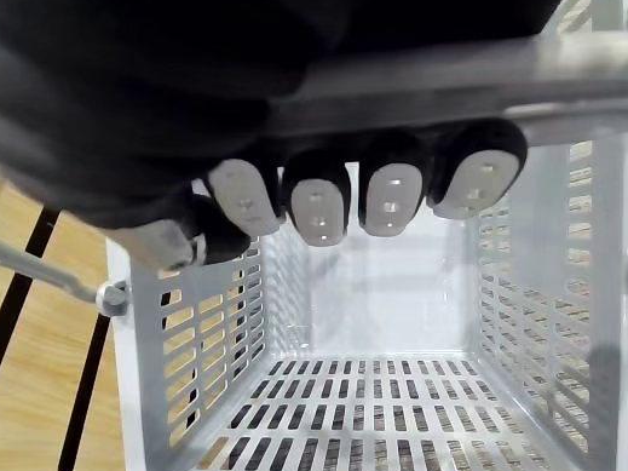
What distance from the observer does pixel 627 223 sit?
16.0cm

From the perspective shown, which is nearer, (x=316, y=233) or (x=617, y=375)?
(x=316, y=233)

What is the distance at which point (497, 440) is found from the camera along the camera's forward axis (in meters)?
0.23

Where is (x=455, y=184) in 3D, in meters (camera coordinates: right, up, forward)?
(0.032, 0.012, 0.084)

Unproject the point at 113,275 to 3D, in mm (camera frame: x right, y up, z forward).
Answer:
(-113, -23, 203)

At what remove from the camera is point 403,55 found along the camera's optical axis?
0.206 feet

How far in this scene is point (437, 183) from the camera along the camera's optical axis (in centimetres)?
9.1

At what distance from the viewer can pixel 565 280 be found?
8.29 inches

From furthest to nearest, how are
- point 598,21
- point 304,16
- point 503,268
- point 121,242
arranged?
1. point 503,268
2. point 598,21
3. point 121,242
4. point 304,16

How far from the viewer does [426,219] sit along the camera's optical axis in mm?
374

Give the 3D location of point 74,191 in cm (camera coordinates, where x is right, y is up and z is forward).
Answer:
(-3.8, 0.7, 5.7)

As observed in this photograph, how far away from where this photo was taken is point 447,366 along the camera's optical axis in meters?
0.34

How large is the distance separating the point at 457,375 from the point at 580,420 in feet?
0.39

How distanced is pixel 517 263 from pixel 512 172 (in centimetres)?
22.9

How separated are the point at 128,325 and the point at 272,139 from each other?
172 millimetres

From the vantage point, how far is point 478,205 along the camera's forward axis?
9.2cm

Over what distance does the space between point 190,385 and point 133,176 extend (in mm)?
232

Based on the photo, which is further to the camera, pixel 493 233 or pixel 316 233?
pixel 493 233

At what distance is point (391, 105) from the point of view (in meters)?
0.07

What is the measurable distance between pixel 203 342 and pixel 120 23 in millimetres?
258

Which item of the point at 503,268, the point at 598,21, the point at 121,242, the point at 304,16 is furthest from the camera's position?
the point at 503,268

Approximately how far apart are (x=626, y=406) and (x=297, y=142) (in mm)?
197

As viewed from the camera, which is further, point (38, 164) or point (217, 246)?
point (217, 246)
